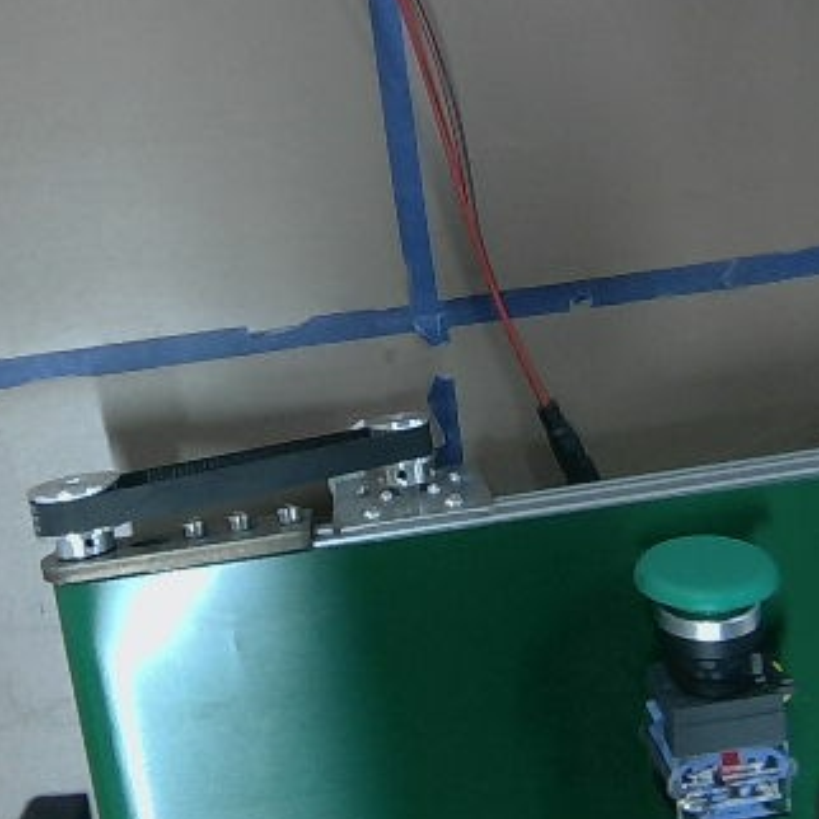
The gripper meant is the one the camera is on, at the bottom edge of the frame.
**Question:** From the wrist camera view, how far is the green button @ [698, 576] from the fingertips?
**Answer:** Close to 18.8 cm.

